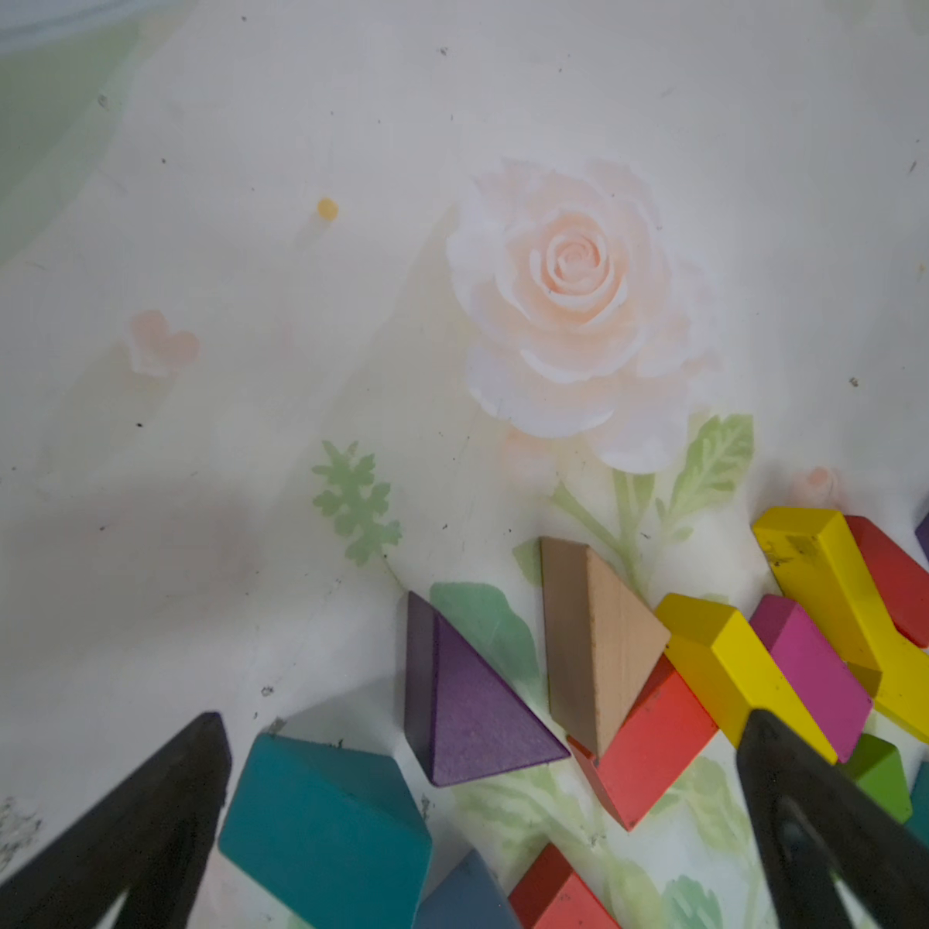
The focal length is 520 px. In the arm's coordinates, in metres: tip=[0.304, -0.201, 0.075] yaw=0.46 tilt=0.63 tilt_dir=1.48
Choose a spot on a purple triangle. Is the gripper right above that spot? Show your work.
Purple triangle: pixel (471, 718)
Going straight down, the gripper lands at: (432, 669)
Error right in the image ≈ 0.010 m
Error up in the image ≈ -0.013 m
Image right, in the arm's axes = (cos(yaw), sin(yaw)) = (cos(0.46), sin(0.46)) = (0.896, 0.444)
Image up, in the arm's axes = (-sin(yaw), cos(yaw)) = (-0.444, 0.896)
Move = error right × image right + error up × image up = 0.010 × (0.896, 0.444) + (-0.013) × (-0.444, 0.896) = (0.015, -0.007) m
Target = tip + move = (0.304, -0.201) + (0.015, -0.007) = (0.319, -0.208) m
Length of the move = √(0.015² + (-0.007)²) = 0.017 m
Lined up (within 0.02 m)? 0.017 < 0.02, so yes
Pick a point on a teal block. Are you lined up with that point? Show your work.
Teal block: pixel (325, 821)
Going straight down, the gripper lands at: (432, 669)
Error right in the image ≈ -0.025 m
Error up in the image ≈ -0.033 m
Image right, in the arm's axes = (cos(yaw), sin(yaw)) = (cos(0.46), sin(0.46)) = (0.896, 0.444)
Image up, in the arm's axes = (-sin(yaw), cos(yaw)) = (-0.444, 0.896)
Move = error right × image right + error up × image up = -0.025 × (0.896, 0.444) + (-0.033) × (-0.444, 0.896) = (-0.008, -0.041) m
Target = tip + move = (0.304, -0.201) + (-0.008, -0.041) = (0.296, -0.242) m
Length of the move = √((-0.008)² + (-0.041)²) = 0.042 m
Lined up (within 0.02 m)? 0.042 ≥ 0.02, so no
